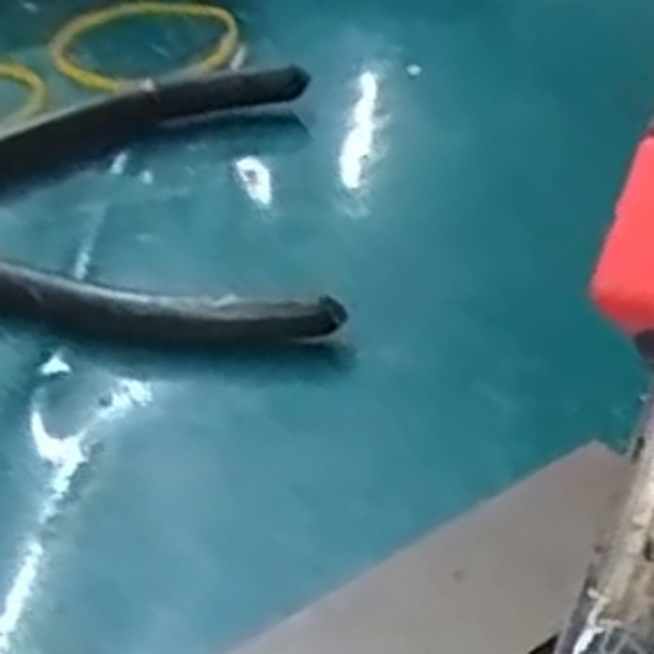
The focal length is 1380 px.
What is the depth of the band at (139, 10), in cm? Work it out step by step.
Endpoints: (51, 62), (238, 22)
Physical size: about 5.5 cm
Size in pixels = sqrt((238 - 51)^2 + (62 - 22)^2) = 191 px
Depth = focal length * physical size / size in pixels = 1380 * 5.5 / 191 = 39.7 cm
